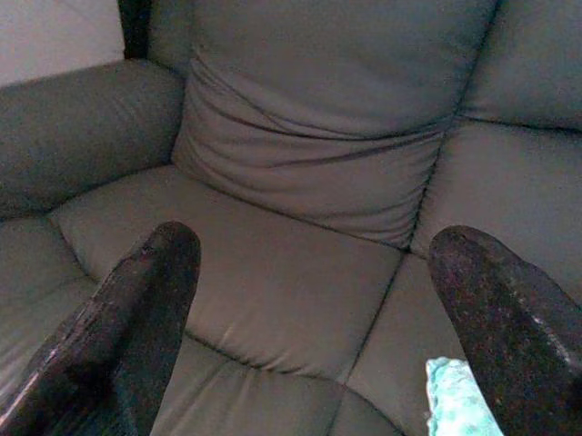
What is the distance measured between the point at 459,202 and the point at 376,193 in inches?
5.31

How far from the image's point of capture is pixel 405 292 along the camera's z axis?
57.8 cm

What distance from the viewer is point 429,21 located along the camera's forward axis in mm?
529

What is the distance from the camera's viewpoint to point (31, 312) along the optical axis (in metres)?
0.464

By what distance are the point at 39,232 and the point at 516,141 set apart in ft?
2.480

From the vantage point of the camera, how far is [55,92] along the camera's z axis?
2.175ft

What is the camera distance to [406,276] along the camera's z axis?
0.609 m

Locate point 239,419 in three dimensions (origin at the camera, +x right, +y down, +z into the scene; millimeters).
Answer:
(-57, 214, 384)

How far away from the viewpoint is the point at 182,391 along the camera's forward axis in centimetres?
40.6

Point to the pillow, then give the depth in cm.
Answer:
[460,401], 35.9 cm

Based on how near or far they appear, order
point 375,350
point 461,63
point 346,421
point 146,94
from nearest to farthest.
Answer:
1. point 346,421
2. point 375,350
3. point 461,63
4. point 146,94

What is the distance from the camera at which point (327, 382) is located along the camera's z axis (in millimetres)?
440

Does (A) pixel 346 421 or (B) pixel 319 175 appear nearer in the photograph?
(A) pixel 346 421

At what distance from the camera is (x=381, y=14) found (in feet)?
1.746

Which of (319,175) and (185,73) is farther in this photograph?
(185,73)

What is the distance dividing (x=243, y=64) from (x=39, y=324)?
50.2 centimetres

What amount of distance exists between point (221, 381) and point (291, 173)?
0.369 metres

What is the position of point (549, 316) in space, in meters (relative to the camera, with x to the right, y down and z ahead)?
(0.043, 0.017, 0.062)
